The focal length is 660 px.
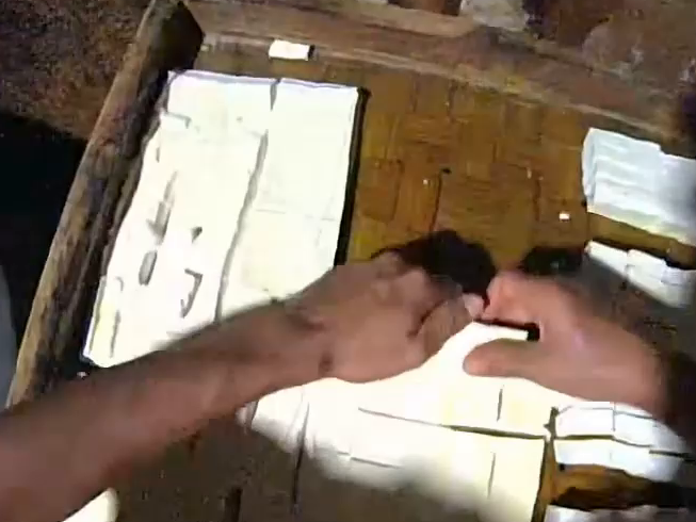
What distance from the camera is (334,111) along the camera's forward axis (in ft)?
1.732

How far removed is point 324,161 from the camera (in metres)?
0.511

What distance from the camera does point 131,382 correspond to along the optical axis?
0.317 m

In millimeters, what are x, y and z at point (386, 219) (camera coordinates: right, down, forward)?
(30, -33, 512)

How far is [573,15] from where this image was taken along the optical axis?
0.840 m

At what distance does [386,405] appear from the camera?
447 mm

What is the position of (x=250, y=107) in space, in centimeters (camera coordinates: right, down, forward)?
(-8.1, -12.8, 53.3)

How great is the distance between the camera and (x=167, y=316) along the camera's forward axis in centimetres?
46.3

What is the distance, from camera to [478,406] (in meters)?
0.452

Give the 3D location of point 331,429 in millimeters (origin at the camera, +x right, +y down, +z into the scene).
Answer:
(-12, 115, 440)

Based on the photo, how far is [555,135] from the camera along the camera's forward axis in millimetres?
563

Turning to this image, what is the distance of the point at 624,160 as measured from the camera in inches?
20.56
